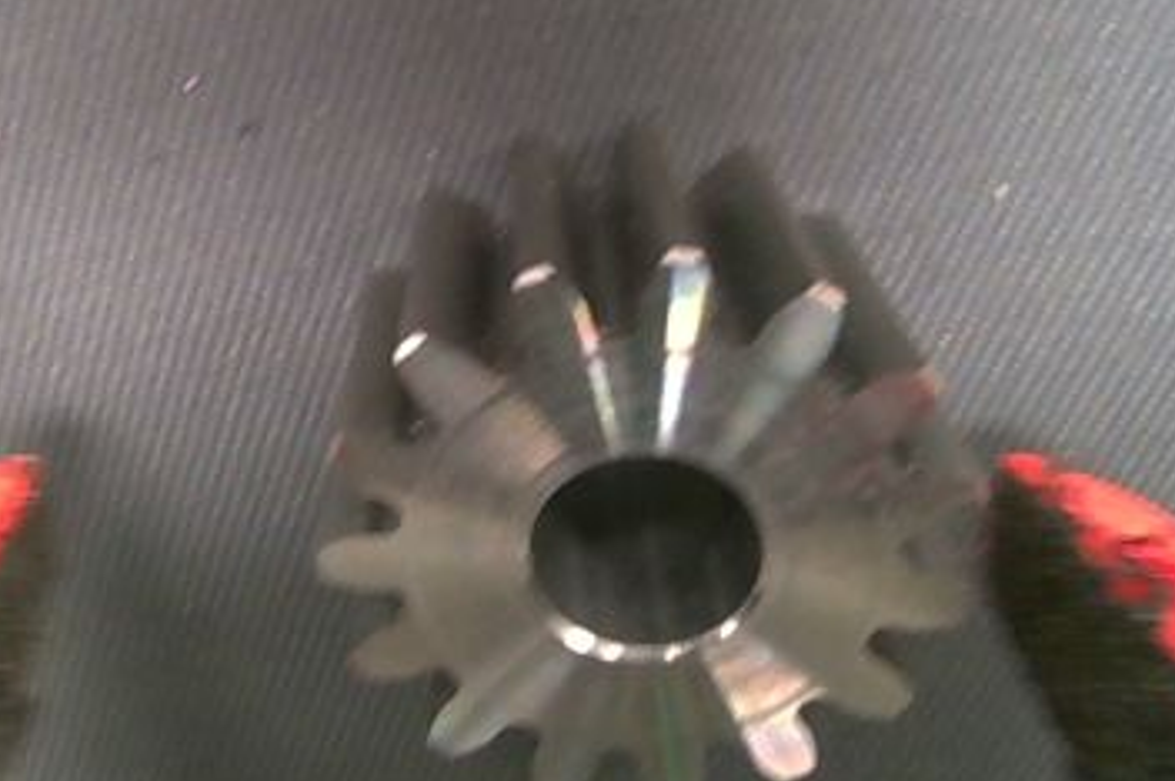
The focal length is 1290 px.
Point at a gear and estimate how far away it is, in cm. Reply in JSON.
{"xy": [649, 472], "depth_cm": 8.0}
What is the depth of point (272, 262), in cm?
10.2
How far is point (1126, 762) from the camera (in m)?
0.079
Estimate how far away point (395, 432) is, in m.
0.080
